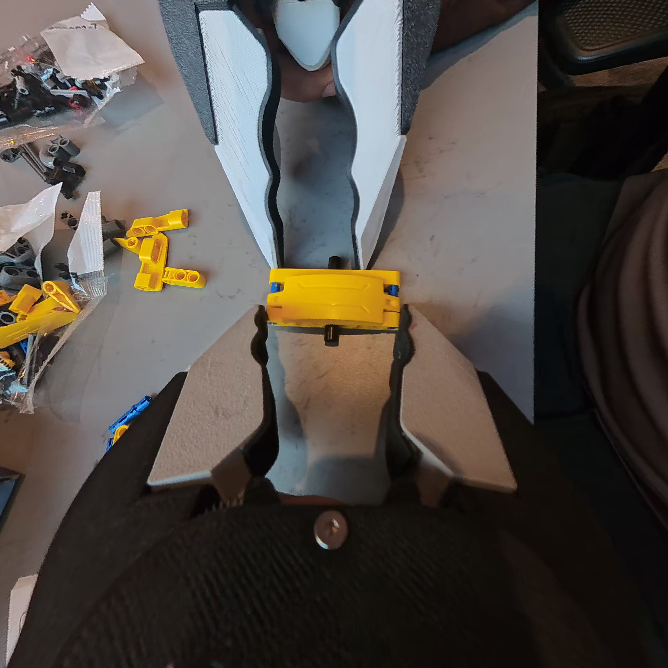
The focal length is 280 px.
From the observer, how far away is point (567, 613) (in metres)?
0.04

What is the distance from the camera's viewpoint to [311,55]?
13.2 cm

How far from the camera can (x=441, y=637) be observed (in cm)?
3.9

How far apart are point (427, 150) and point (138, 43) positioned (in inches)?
9.53

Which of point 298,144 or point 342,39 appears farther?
point 298,144

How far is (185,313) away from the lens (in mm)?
161

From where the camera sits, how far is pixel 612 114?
0.44 metres

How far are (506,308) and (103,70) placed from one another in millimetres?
284

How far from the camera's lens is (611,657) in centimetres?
4.0

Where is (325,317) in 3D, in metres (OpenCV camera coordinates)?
(-0.004, -0.008, 0.137)

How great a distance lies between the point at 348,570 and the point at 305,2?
19.0 centimetres

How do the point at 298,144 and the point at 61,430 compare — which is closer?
the point at 61,430

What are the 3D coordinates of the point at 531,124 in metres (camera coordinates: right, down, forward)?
(0.123, -0.131, 0.175)

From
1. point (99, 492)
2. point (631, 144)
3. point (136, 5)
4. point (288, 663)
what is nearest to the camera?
point (288, 663)

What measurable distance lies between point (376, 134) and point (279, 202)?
7.8 cm

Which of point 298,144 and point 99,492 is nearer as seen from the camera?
point 99,492

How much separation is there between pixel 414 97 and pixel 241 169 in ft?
0.25

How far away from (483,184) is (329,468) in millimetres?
183

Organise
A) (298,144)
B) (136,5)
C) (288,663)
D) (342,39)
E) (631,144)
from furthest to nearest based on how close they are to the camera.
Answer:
(631,144)
(136,5)
(298,144)
(342,39)
(288,663)

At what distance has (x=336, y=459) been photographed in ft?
0.45

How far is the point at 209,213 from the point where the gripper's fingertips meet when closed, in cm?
10.2

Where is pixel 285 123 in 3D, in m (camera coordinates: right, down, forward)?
(-0.033, -0.142, 0.189)

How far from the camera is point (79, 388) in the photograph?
0.15m

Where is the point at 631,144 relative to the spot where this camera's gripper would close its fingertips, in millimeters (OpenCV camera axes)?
(347, -206, 175)

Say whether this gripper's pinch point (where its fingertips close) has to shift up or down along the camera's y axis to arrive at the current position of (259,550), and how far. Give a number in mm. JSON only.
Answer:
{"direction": "down", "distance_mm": 51}

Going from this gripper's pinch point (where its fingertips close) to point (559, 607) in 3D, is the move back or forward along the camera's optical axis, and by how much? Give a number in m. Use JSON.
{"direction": "back", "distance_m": 0.110}

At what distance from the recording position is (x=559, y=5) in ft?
0.66
